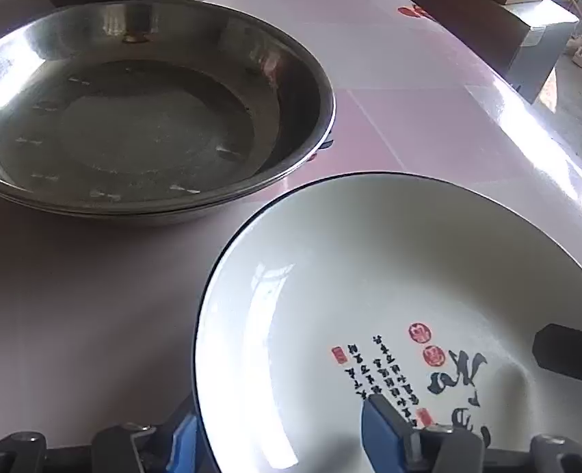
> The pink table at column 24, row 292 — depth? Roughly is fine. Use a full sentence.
Looking through the camera, the pink table at column 24, row 292 is about 18 centimetres away.
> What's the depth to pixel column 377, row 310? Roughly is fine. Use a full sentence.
The image puts pixel column 377, row 310 at a depth of 19 centimetres.
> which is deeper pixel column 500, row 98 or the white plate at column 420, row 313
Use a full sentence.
As for pixel column 500, row 98 and the white plate at column 420, row 313, the farther away is pixel column 500, row 98.
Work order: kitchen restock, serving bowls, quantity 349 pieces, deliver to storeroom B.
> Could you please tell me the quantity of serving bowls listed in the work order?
349 pieces
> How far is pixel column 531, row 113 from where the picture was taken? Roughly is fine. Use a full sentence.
Pixel column 531, row 113 is at a depth of 37 centimetres.
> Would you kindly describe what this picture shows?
A white dish with dark writing and red marks sits beside a shiny metal dish on a pinkish surface, with dark gripper parts along the bottom and right edges.
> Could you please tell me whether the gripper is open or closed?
The gripper appears to be open, with its fingers apart.
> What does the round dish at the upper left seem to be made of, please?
Shiny metal, possibly stainless steel
